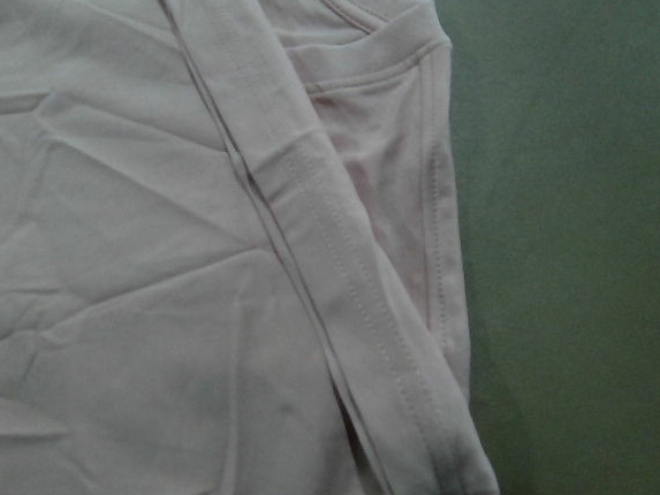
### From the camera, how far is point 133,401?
16.7 centimetres, roughly.

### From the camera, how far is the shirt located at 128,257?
18.3 centimetres, roughly.

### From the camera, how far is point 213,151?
19.5 centimetres, roughly.

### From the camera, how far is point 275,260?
17.9 centimetres, roughly.

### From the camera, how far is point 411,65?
20.1 centimetres, roughly.

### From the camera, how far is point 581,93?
19.4 centimetres, roughly.

